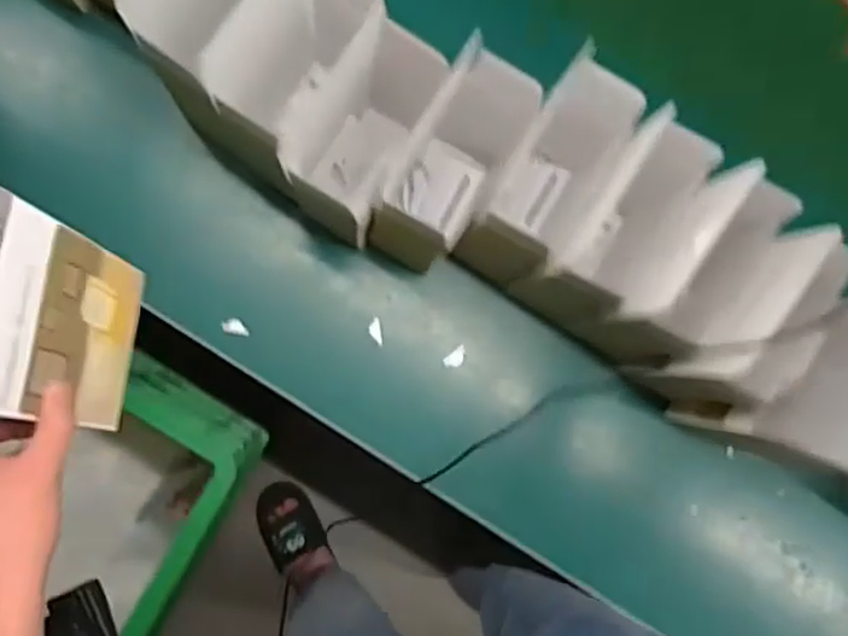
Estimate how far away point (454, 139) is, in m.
0.595
